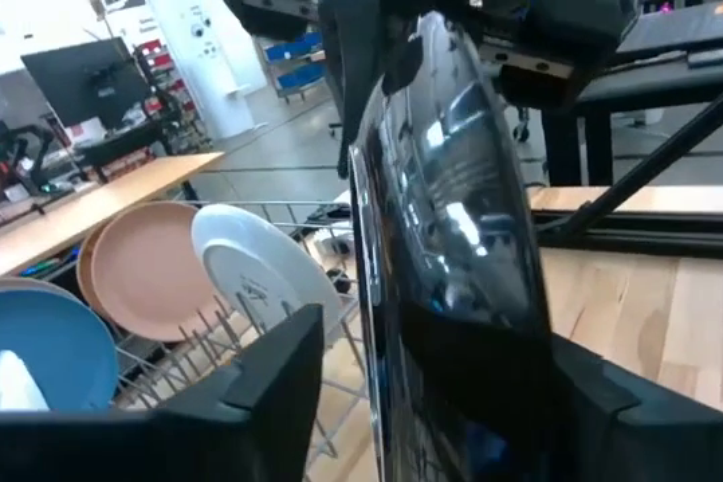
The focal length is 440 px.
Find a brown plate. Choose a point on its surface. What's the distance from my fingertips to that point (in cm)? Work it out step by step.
Where the fingertips would meet: pixel (403, 321), depth ≈ 11.0 cm
Brown plate: pixel (154, 290), depth ≈ 58.7 cm
Forward = object depth − fingertip depth = 58.7 − 11.0 = 47.7 cm
Right of the fingertips ≈ -29.3 cm
Down from the fingertips ≈ 4.2 cm
Straight-line distance = √(forward² + right² + down²) = √(47.7² + (-29.3)² + 4.2²) = 56.1 cm
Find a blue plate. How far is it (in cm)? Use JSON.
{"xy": [32, 322], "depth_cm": 49.5}
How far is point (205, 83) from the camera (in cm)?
504.4
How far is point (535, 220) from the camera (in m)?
0.652
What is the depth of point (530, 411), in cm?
7.4
